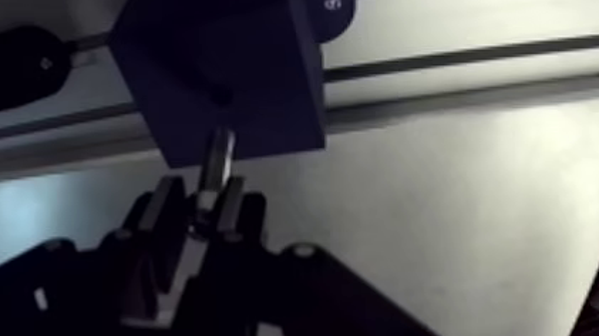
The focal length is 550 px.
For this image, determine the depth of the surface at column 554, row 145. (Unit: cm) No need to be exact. 32 cm
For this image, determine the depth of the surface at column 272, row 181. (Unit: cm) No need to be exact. 35 cm
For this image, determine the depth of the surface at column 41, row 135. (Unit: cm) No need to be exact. 34 cm
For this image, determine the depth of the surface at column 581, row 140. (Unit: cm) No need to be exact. 31 cm
